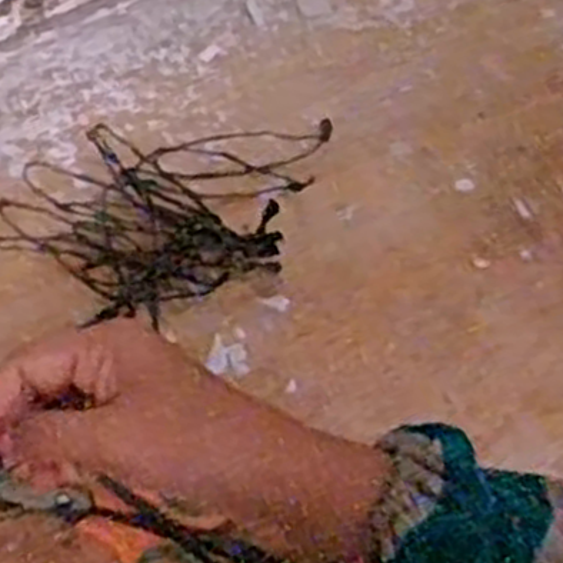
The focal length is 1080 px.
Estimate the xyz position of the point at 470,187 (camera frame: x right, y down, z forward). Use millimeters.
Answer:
(103, -52, 595)

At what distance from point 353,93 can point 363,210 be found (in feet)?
0.286

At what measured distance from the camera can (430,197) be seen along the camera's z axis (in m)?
0.593

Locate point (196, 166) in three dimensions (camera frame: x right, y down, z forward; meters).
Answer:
(-0.048, -0.065, 0.607)

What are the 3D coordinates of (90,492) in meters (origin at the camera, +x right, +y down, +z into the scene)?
(-0.085, 0.093, 0.482)

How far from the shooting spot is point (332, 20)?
26.71 inches

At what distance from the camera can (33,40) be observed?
26.34 inches

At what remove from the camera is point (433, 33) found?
67.1cm

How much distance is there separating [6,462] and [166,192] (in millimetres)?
213

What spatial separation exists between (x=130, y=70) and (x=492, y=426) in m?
0.306

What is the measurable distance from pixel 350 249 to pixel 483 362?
0.301 ft

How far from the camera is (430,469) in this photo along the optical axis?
413 millimetres

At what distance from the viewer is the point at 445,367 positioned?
0.532m

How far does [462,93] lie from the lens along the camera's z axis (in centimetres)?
64.1

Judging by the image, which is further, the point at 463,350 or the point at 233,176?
the point at 233,176

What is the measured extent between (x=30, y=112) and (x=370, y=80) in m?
0.206

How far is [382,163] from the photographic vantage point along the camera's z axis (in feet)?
2.000

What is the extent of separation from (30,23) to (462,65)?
272 mm

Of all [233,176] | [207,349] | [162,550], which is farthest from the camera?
[233,176]

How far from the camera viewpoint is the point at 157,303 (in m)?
0.547

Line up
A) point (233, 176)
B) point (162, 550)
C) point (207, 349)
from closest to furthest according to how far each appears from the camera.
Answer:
point (162, 550)
point (207, 349)
point (233, 176)

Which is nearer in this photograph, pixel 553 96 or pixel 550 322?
pixel 550 322

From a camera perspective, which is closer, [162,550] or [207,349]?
[162,550]
